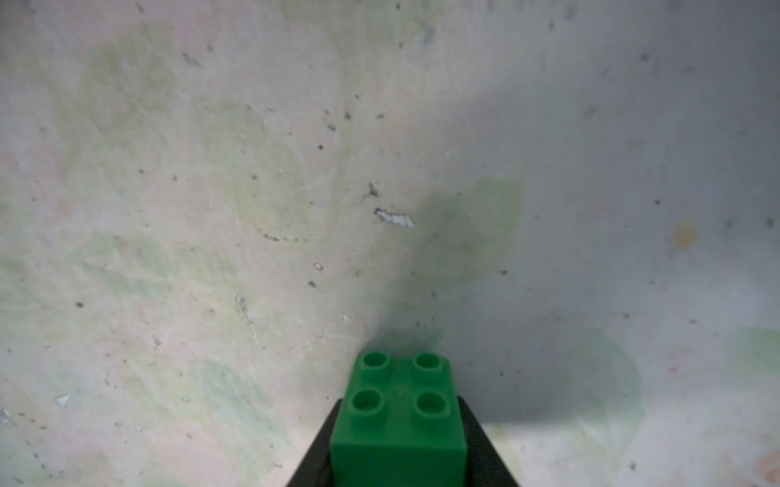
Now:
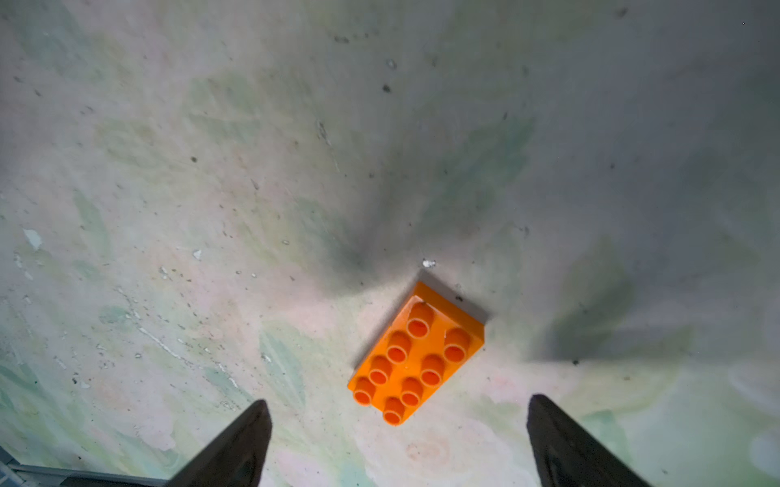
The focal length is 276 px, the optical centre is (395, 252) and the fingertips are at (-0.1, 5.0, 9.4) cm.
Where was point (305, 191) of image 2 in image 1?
[216, 355]
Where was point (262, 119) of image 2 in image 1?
[175, 283]
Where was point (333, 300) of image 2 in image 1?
[237, 461]
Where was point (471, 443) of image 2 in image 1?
out of view
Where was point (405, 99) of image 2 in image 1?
[329, 295]
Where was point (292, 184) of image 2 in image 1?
[202, 346]
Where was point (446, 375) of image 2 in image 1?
out of view
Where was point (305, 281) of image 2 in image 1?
[204, 440]
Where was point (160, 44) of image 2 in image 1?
[58, 192]
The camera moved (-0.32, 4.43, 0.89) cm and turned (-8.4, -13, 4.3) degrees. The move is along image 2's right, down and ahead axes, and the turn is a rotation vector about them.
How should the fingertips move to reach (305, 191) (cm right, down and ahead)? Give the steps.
Match in image 1: (216, 355)
Lens distortion: small
With the camera's turn undone = (216, 355) rotated by (8.4, 13, -4.3) degrees = (305, 312)
Shift in y = 312 - 191 = 121 px
Pixels from centre = 312 - 252 = 60 px
Depth = (focal length × move down - pixels from centre × move ahead) / shift = (276 × 4.43 - 60 × 0.89) / 121 = (1222.68 - 53.4) / 121 = 1169.28 / 121 = 9.7 cm
Right of the camera = (x - centre x) × depth / focal length = (305 - 395) × 9.7 / 276 = -3.2 cm
Down from the camera = (y - centre y) × depth / focal length = (191 - 252) × 9.7 / 276 = -2.1 cm
Offset = (right, down, depth) - fingertips = (-3.2, -2.1, 9.7) - (-0.1, 5.0, 9.4) = (-3.1, -7.1, 0.3) cm
Is that point where the fingertips would close? no
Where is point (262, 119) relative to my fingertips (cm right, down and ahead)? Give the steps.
Match in image 1: (175, 283)
Lens distortion: small
With the camera's turn undone = (175, 283) rotated by (8.4, 13, -4.3) degrees = (265, 253)
Shift in y = 253 - 119 = 134 px
Pixels from centre = 253 - 252 = 1 px
Depth = (focal length × move down - pixels from centre × move ahead) / shift = (276 × 4.43 - 1 × 0.89) / 134 = (1222.68 - 0.89) / 134 = 1221.79 / 134 = 9.1 cm
Right of the camera ≈ -4.4 cm
Down from the camera ≈ -4.1 cm
Offset = (right, down, depth) - fingertips = (-4.4, -4.1, 9.1) - (-0.1, 5.0, 9.4) = (-4.3, -9.1, -0.3) cm
Is that point where the fingertips would close? no
